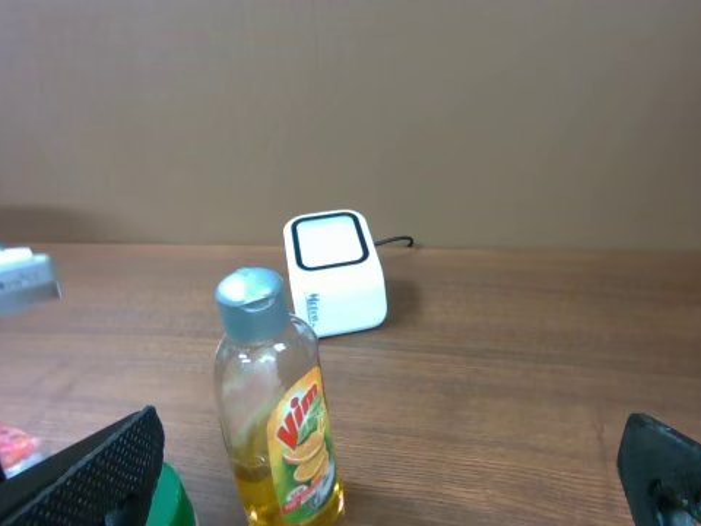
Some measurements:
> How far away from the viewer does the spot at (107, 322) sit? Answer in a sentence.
As far as I can tell, the spot at (107, 322) is 54.8 cm from the camera.
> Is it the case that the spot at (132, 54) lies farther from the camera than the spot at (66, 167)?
No.
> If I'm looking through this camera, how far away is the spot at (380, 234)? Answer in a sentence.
The camera is separated from the spot at (380, 234) by 64.8 cm.
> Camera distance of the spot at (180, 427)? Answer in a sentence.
The spot at (180, 427) appears at a camera distance of 37.8 cm.
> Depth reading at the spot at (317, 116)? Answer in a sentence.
The depth of the spot at (317, 116) is 59.8 cm.
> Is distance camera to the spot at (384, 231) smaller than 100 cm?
Yes.
